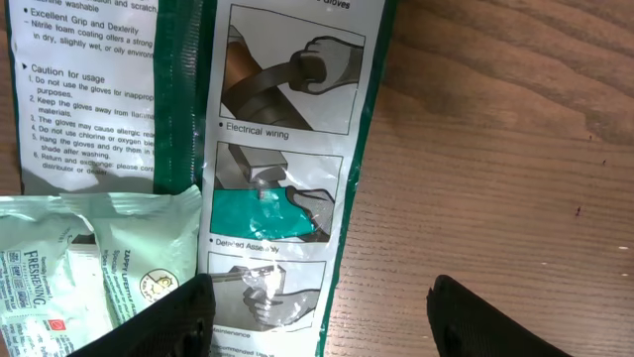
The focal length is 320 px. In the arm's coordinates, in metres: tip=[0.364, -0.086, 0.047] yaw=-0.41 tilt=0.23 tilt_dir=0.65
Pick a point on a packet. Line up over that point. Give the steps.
Packet: pixel (300, 49)
Spot straight below the gripper: (305, 232)
Offset right in the picture ≈ -0.002 m
Offset up in the picture ≈ 0.072 m
Picture right, in the arm's axes = (cos(yaw), sin(yaw)) = (cos(-0.41), sin(-0.41)) = (0.917, -0.399)
Picture up, in the arm's axes = (-sin(yaw), cos(yaw)) = (0.399, 0.917)
Move = offset right × picture right + offset up × picture up = -0.002 × (0.917, -0.399) + 0.072 × (0.399, 0.917) = (0.027, 0.067) m
Target = tip + move = (0.364, -0.086) + (0.027, 0.067) = (0.391, -0.019) m
Distance to move = √(0.027² + 0.067²) = 0.072 m
Lined up before moving (within 0.02 m)? 0.072 ≥ 0.02, so no
